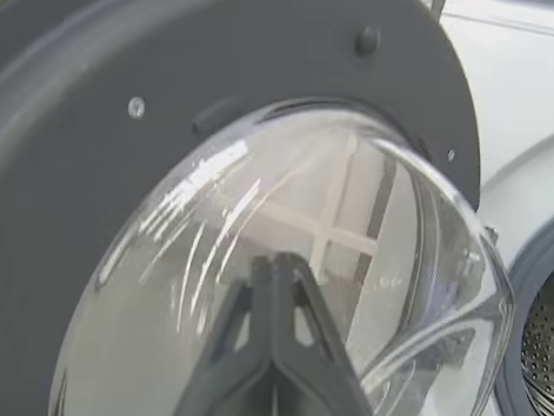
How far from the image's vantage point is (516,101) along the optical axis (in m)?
0.47

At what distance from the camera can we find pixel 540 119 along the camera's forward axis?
0.46 meters

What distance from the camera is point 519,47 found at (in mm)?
470

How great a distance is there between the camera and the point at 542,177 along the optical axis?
0.48 metres

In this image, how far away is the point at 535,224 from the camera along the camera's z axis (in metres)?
0.49
